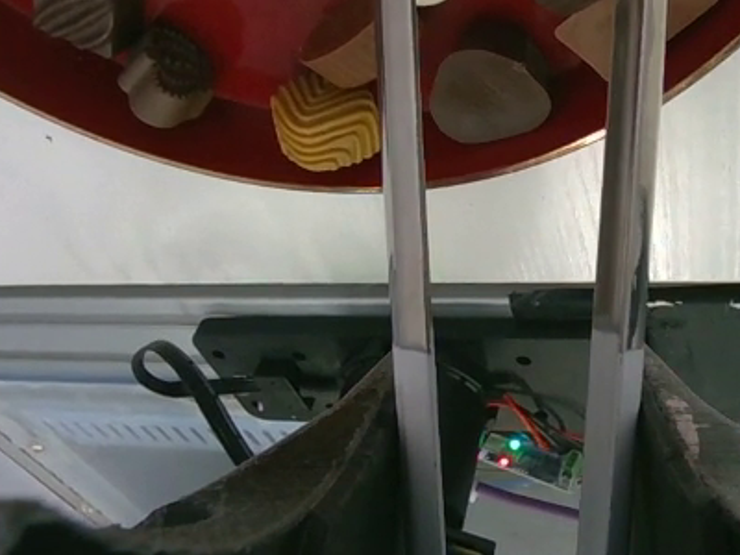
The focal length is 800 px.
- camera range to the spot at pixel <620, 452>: 10.4 centimeters
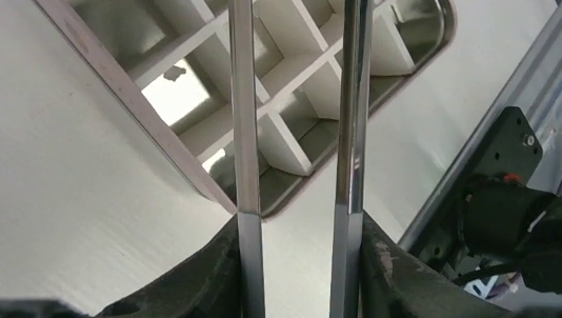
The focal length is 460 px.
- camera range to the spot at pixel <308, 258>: 31.1 centimeters
